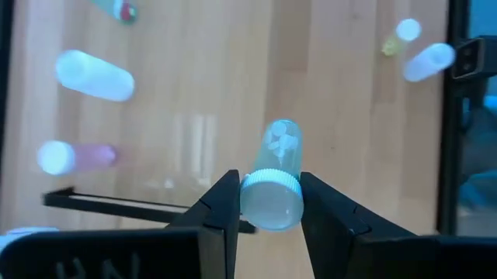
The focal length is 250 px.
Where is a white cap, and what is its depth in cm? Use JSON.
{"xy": [56, 152], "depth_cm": 19.8}
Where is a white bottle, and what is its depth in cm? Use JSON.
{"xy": [88, 74], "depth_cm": 19.9}
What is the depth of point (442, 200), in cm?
35.1
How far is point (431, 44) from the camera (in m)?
0.356
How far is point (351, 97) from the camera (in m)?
0.368
